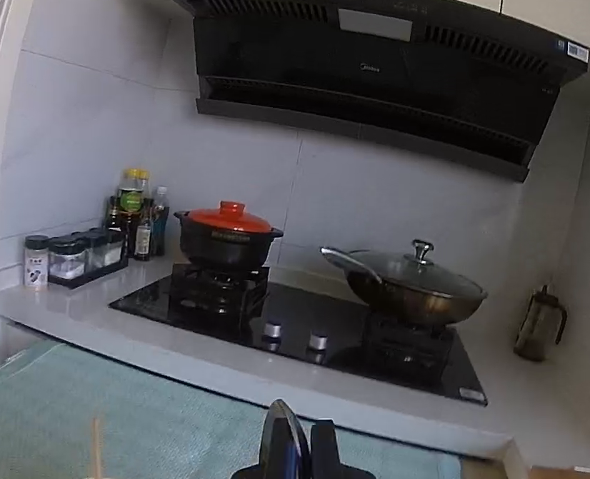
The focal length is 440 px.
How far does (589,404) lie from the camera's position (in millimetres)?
713

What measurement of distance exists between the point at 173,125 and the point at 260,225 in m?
0.51

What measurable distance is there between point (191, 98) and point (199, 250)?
54.9 cm

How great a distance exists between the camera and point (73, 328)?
733mm

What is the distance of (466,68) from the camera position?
903mm

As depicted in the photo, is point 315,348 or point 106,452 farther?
point 315,348

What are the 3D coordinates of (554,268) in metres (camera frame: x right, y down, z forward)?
(0.732, 0.057, 1.086)

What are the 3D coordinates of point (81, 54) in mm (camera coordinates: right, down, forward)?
(-494, -456, 887)

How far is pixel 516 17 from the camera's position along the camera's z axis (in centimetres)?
70.4

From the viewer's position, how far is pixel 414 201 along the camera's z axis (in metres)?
1.16

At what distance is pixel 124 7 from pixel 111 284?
721mm

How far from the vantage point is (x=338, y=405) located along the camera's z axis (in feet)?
2.13

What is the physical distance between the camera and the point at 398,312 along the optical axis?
82.3 centimetres

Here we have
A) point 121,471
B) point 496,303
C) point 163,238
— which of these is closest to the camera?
point 121,471

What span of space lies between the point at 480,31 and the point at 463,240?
590mm

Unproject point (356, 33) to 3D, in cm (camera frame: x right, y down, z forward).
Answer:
(13.6, -48.0, 92.9)

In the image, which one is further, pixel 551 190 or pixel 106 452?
pixel 551 190

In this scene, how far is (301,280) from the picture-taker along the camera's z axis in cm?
122.8

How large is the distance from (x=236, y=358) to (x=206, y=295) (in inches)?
9.77

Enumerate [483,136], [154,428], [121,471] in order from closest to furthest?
[121,471]
[154,428]
[483,136]

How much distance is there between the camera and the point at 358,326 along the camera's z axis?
989 millimetres

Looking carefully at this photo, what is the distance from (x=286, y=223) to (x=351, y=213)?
7.29 inches
